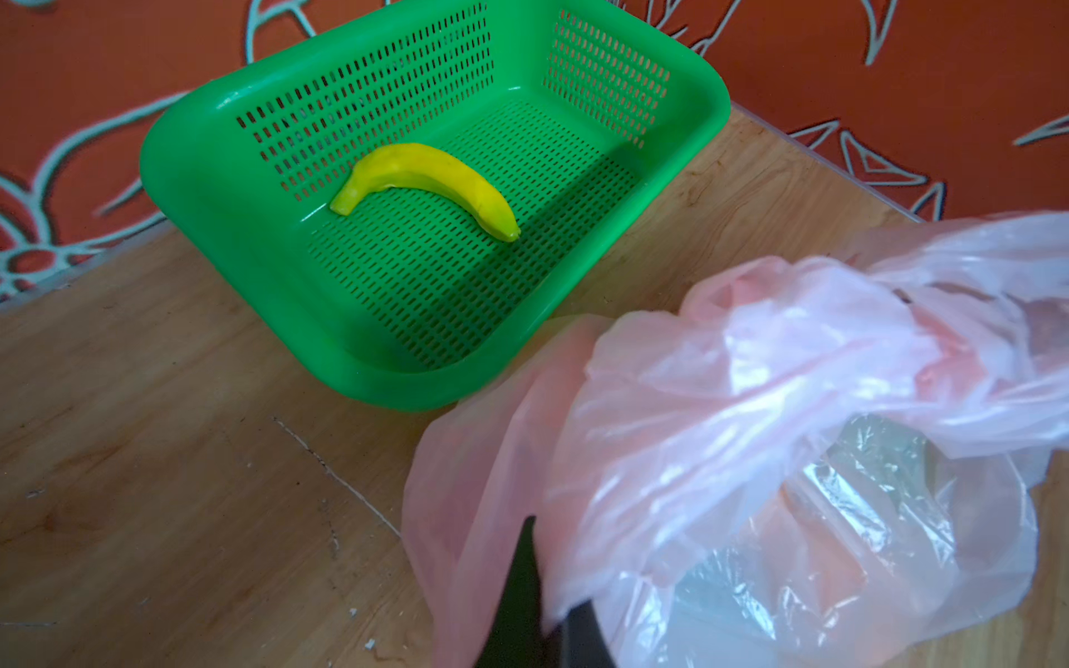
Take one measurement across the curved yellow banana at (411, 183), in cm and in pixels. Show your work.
Actual size ≈ 13.3 cm
Edges: (351, 174), (505, 199)
Size in pixels = sqrt((505 - 351)^2 + (199 - 174)^2) = 156 px
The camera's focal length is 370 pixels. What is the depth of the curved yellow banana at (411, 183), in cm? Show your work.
Distance from the camera = focal length * actual size / size in pixels = 370 * 13.3 / 156 = 31.5 cm
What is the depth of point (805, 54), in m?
0.46
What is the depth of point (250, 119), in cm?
26.2
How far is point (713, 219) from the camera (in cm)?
37.8
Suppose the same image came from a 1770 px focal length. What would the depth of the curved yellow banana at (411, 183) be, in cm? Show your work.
Distance from the camera = focal length * actual size / size in pixels = 1770 * 13.3 / 156 = 150.9 cm
